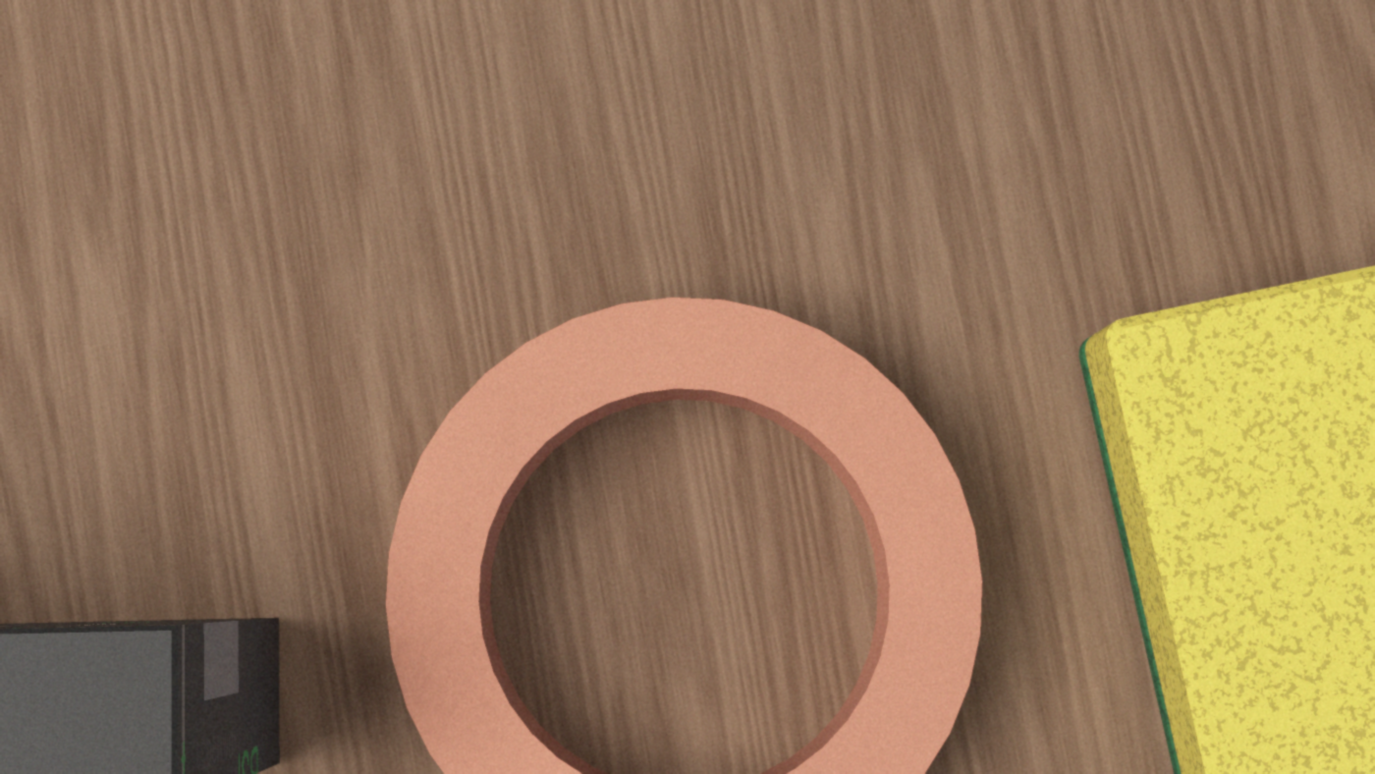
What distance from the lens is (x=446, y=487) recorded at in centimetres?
39.8

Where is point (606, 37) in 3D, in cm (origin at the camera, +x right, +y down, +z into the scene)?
(-1.6, -7.0, 43.1)

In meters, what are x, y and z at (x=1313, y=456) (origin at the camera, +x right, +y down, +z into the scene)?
(0.114, 0.013, 0.393)

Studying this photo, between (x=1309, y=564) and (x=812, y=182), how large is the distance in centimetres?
12.1

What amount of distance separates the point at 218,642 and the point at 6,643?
40 mm

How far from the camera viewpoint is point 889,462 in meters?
0.399

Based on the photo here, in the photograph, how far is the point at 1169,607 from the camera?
39.2 centimetres

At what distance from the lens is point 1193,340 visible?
1.295ft

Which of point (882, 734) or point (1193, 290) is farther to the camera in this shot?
point (1193, 290)

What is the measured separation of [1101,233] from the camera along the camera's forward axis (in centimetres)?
42.7

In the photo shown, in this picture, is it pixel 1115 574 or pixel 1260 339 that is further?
pixel 1115 574

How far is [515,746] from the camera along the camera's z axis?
394mm

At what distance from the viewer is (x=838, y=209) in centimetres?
42.8

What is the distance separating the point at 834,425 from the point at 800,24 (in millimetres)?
86

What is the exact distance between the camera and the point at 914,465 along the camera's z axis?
15.71 inches

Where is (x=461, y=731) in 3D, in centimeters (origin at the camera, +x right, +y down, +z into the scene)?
(-4.2, 6.3, 39.4)

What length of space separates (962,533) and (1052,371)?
4.6 cm

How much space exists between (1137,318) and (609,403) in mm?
99

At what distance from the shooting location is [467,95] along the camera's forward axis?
1.410 ft

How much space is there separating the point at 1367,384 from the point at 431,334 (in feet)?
0.585
